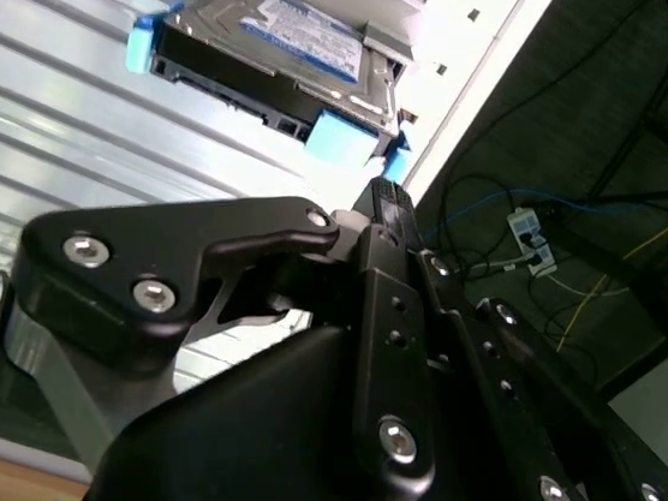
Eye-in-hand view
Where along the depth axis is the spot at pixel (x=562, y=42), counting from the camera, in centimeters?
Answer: 105.6cm
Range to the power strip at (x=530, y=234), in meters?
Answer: 1.325m
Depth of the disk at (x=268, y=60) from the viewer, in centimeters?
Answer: 19.0cm
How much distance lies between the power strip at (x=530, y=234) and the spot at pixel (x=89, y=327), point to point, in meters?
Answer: 1.391m
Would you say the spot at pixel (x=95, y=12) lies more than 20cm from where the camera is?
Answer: Yes
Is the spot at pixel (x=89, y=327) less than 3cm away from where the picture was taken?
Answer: No
